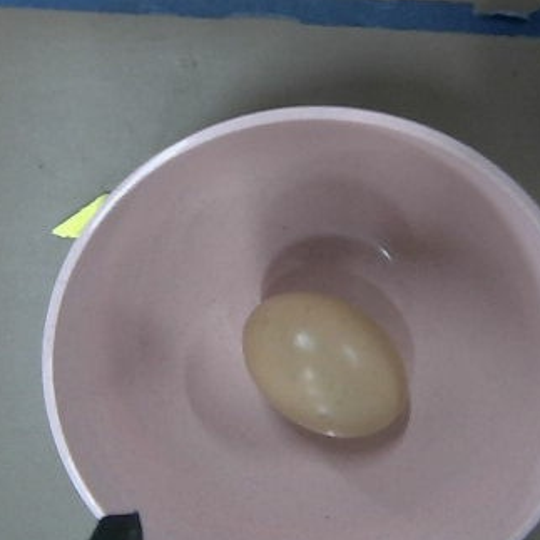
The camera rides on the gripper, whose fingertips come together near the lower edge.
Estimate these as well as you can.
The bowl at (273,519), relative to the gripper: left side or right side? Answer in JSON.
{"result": "left"}
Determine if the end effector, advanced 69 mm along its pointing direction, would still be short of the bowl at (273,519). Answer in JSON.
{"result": true}
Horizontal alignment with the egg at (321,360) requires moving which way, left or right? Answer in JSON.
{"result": "left"}
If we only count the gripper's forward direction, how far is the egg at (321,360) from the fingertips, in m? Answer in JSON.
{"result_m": 0.085}
